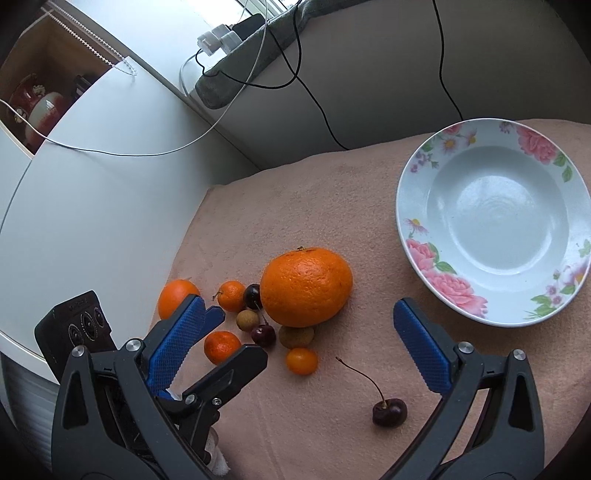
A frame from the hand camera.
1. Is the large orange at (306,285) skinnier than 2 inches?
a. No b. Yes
a
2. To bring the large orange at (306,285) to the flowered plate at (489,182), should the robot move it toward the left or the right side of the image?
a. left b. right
b
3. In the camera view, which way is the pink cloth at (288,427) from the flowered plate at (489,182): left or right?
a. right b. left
b
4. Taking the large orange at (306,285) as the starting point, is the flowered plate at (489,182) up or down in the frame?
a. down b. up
b
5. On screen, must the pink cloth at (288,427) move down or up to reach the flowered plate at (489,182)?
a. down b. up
b
